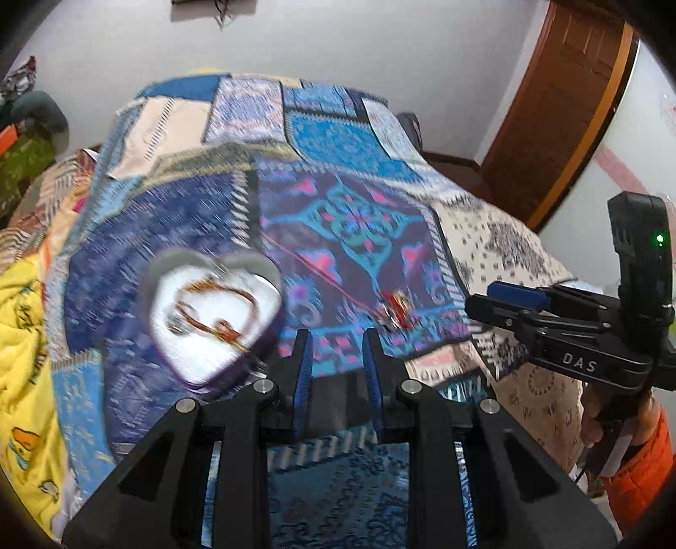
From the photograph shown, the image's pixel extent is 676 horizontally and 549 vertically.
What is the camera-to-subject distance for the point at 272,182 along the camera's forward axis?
9.59 inches

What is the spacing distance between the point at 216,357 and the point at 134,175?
342 mm

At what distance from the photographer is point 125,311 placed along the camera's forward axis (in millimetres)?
141

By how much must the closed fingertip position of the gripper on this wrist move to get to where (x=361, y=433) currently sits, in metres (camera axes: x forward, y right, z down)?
(0.012, 0.014, 0.069)

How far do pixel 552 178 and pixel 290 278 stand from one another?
1.872m

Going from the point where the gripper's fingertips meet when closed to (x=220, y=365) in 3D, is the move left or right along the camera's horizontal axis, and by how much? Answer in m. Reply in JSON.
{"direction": "left", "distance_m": 0.064}

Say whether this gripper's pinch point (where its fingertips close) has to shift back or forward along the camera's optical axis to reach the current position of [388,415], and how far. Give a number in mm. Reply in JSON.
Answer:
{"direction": "back", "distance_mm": 62}

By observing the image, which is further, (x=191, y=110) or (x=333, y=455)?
(x=191, y=110)

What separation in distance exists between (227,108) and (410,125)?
1208 mm

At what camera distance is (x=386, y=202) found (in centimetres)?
28.6

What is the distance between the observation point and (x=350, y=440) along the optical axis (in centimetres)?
13.8

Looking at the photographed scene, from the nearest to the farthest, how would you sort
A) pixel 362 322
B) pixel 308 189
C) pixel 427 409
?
1. pixel 427 409
2. pixel 362 322
3. pixel 308 189

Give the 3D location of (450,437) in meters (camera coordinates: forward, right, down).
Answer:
(0.054, 0.029, 0.043)

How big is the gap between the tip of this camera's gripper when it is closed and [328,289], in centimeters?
8.3

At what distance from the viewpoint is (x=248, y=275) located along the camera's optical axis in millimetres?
174

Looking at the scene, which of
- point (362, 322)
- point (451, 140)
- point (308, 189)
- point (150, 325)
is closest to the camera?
point (150, 325)

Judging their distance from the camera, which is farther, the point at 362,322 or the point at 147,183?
the point at 147,183

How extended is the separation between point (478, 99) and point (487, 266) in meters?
1.892

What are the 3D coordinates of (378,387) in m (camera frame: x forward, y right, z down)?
(0.079, 0.013, 0.038)

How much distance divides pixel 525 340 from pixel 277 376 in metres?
0.136

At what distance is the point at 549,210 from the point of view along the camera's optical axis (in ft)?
2.873

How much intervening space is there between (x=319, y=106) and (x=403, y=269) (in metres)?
0.529

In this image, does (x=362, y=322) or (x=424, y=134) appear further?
(x=424, y=134)

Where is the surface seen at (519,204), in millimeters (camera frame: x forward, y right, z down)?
(1513, 1317, -499)

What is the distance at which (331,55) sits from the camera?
100.0 centimetres

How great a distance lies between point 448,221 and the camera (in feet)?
0.953

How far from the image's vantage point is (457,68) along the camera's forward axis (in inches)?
45.70
